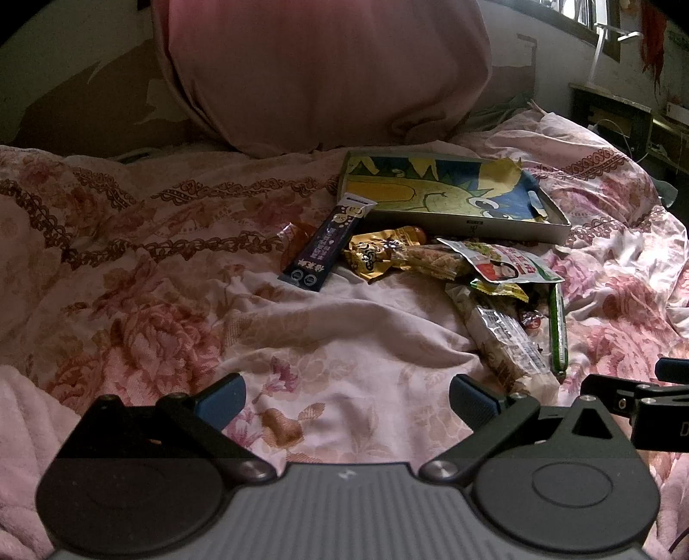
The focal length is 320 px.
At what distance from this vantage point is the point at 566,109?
0.88 meters

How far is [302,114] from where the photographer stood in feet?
2.38

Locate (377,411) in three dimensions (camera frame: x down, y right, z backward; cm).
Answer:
(8.3, 2.1, -22.8)

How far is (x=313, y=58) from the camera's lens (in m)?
0.63

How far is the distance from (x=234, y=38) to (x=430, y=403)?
2.794ft

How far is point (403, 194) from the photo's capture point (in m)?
0.51

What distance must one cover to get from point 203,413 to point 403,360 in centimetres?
18.9

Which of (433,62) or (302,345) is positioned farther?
(433,62)

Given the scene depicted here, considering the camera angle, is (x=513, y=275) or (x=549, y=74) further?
(x=549, y=74)

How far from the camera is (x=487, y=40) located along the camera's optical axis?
525 millimetres

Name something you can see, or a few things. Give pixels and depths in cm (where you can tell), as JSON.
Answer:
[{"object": "gold wrapper", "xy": [374, 256], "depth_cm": 35.9}, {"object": "dark blue stick pack", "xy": [323, 253], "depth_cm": 33.6}, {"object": "big pink pillow", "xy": [323, 72], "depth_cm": 65.7}, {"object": "clear-wrapped cereal bar", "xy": [508, 344]}, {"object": "green sausage stick", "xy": [559, 331], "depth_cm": 27.4}]

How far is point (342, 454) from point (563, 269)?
0.36 m

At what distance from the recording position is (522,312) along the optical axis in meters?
0.30

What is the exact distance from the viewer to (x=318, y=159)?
623 millimetres

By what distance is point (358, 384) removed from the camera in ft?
0.81

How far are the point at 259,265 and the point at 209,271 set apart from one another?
0.06m

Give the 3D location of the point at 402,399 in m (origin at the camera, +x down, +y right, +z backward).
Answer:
(0.077, 0.041, -0.235)

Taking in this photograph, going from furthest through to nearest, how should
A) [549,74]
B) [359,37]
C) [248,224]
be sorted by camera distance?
[549,74] > [359,37] > [248,224]
